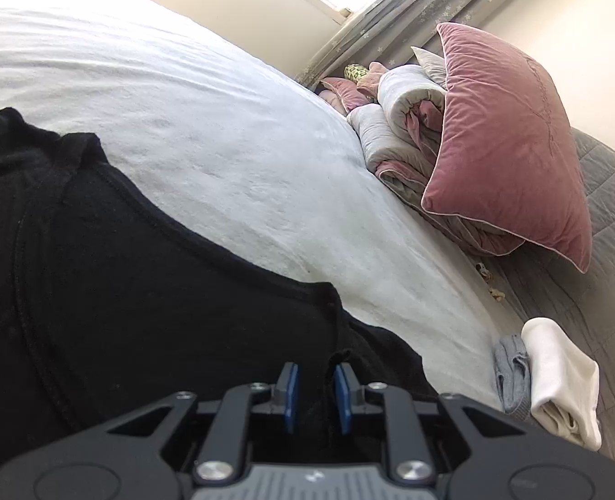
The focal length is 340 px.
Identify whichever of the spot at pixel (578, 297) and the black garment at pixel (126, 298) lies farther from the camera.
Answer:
the spot at pixel (578, 297)
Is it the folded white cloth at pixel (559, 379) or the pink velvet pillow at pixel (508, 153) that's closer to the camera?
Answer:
the folded white cloth
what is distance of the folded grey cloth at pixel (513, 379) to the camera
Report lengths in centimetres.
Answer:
32.8 cm
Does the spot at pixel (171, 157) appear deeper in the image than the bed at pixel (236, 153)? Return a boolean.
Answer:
false
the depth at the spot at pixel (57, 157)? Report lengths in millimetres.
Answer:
140 mm
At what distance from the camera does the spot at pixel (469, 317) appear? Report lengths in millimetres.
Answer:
424 mm
